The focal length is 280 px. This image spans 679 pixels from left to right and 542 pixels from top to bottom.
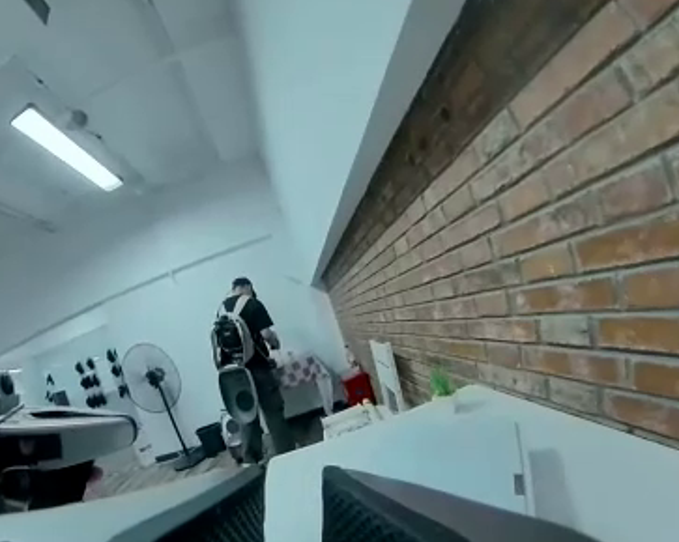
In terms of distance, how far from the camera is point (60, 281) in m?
2.64

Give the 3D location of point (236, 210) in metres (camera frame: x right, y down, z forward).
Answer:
(-1.132, -0.716, 3.083)

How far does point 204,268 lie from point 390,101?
2.86 meters

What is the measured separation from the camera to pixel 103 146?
1998mm

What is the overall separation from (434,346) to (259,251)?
97.59 inches

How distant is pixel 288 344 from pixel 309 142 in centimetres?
222.0

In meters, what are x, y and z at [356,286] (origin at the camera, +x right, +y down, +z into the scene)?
(0.104, 0.094, 1.734)

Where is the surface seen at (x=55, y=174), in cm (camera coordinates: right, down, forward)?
(-280.6, -118.4, 205.5)

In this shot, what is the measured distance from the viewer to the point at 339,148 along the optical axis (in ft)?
2.69

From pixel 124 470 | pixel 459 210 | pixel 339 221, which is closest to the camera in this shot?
pixel 459 210

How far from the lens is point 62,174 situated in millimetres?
2114

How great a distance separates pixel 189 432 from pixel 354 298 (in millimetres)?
2490

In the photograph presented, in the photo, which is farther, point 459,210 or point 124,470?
point 124,470

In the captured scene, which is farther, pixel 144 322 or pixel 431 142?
pixel 144 322

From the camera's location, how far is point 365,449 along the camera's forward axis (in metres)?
0.53

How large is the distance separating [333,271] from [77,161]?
2.27m

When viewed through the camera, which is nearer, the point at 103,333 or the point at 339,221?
the point at 339,221

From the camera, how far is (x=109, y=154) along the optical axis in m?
2.09

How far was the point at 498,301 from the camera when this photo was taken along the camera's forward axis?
585 mm

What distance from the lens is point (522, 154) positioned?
431mm

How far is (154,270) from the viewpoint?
284.3 cm

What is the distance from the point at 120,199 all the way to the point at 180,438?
3.04 meters

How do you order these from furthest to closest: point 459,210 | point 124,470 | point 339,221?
point 124,470 → point 339,221 → point 459,210
